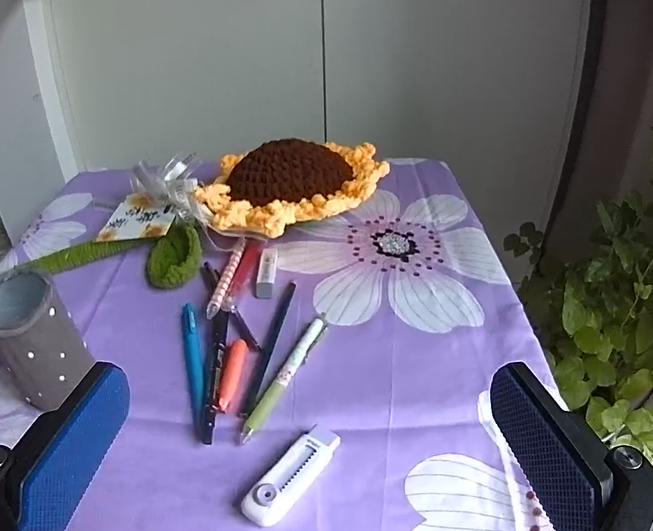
Please determine whether point <383, 411> is closer to the camera than point <149, 161>. Answer: yes
How far back from the lens is point <348, 305>? No need to be exact. Answer: 39 cm
Is point <149, 170> nearer to the camera than point <450, 12>, or the other way round? Answer: point <149, 170>
Please compare point <100, 112> and point <158, 430> and say which is nearer to the camera. Answer: point <158, 430>
